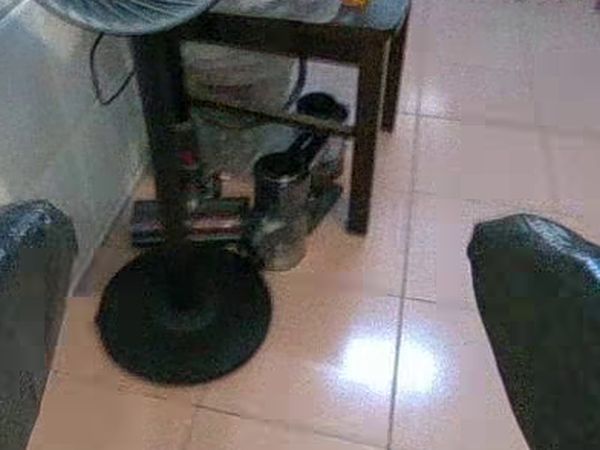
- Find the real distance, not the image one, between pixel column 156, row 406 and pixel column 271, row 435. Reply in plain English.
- Pixel column 156, row 406 and pixel column 271, row 435 sit about 6.7 in from each other.
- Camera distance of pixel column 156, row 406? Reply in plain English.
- Looking through the camera, pixel column 156, row 406 is about 34.8 in away.
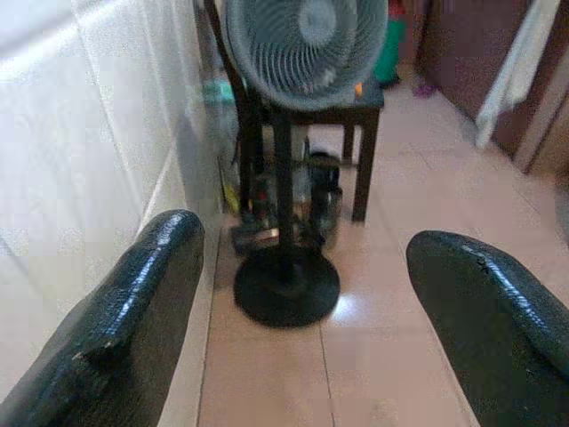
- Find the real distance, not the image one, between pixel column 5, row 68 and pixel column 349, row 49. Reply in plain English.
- Pixel column 5, row 68 and pixel column 349, row 49 sit about 17.6 in from each other.
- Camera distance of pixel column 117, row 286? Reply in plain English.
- Looking through the camera, pixel column 117, row 286 is about 2.5 in away.
